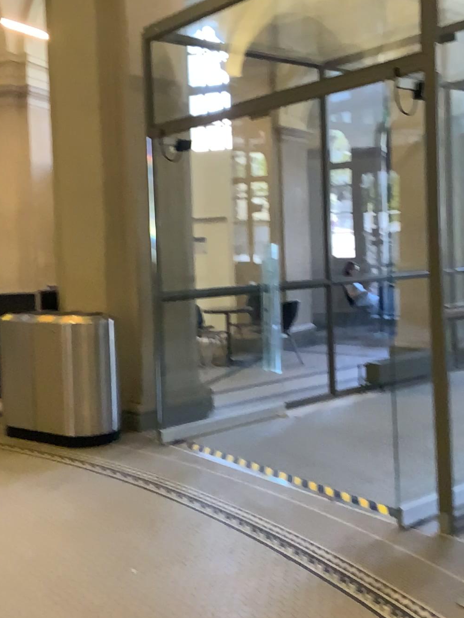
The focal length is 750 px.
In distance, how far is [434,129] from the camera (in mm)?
3713

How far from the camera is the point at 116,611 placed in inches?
130

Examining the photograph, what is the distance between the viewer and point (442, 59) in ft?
12.1

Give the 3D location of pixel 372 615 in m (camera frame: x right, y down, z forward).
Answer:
(0.58, 1.26, 3.16)

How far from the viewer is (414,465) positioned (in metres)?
5.04

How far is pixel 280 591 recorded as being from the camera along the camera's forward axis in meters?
3.43

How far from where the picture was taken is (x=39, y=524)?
434 centimetres

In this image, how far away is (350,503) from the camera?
4.52 m

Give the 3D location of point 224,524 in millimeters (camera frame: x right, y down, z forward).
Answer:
(-37, 1204, 4280)

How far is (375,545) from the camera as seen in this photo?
3.89 meters

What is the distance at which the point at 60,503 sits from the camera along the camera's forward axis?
4.67m
